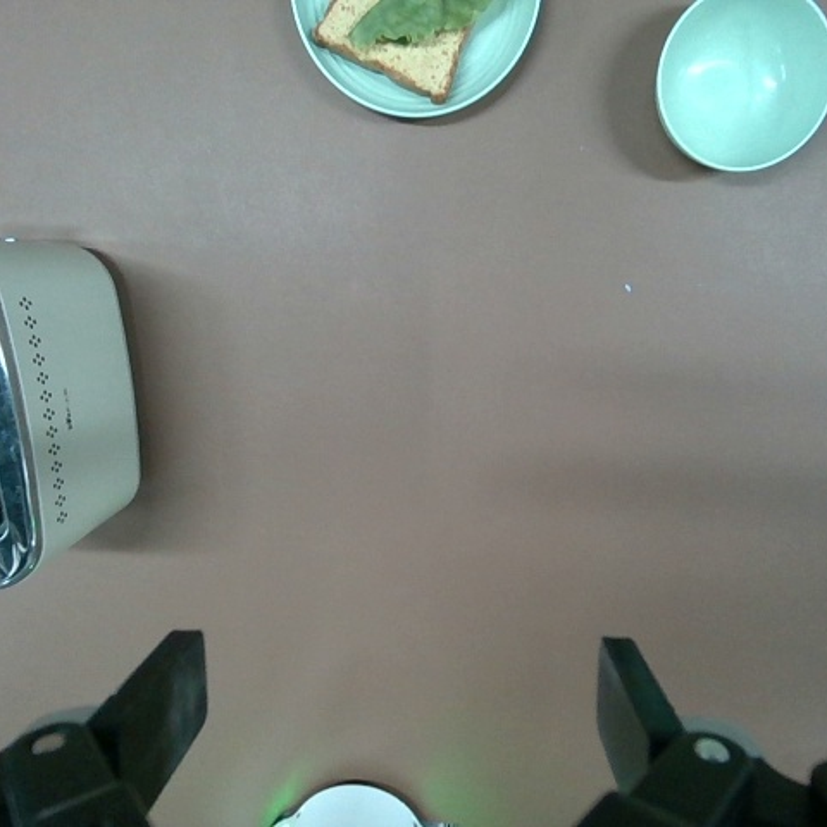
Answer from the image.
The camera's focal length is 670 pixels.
The horizontal and vertical correction to target the toaster is 28.1 centimetres to the left and 4.3 centimetres up.
Depth-wise, along the approach, the toaster lies in front of the fingers by 28.7 centimetres.
